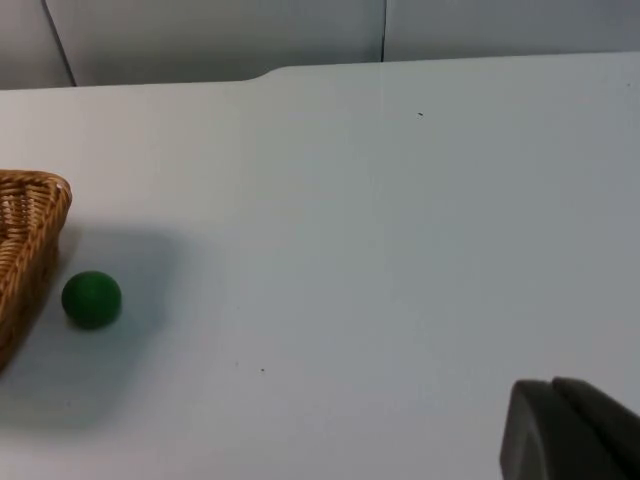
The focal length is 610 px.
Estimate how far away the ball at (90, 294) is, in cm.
48.8
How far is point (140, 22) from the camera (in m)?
0.768
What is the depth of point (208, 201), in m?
0.597
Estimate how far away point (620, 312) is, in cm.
48.7
